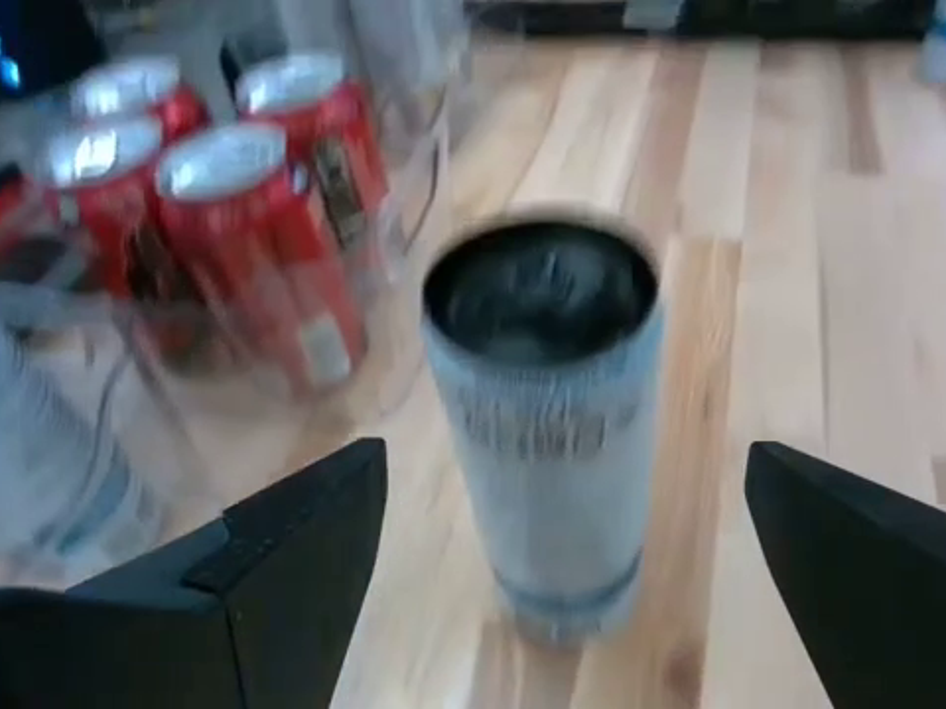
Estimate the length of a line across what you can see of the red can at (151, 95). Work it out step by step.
Real size ≈ 7.0 cm
Edges: (83, 76), (208, 112)
Size in the image = √((208 - 83)² + (112 - 76)²) = 130 px
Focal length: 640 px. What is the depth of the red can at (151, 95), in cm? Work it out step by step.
Distance = focal length · real size / size in the image = 640 · 7.0 / 130 = 34.5 cm
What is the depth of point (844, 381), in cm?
31.2
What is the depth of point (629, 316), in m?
0.14
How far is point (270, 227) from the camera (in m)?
0.26
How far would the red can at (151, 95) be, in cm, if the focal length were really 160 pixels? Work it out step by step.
Distance = focal length · real size / size in the image = 160 · 7.0 / 130 = 8.6 cm
